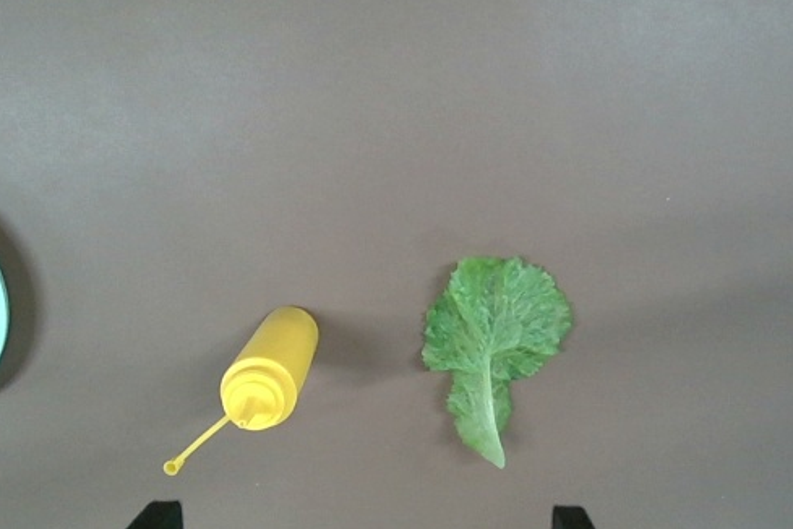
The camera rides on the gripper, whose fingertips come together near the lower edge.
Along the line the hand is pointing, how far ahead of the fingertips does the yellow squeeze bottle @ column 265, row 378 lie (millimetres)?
208 millimetres

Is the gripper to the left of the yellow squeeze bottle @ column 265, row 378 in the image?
no

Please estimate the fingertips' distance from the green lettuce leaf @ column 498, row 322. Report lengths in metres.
0.355 metres

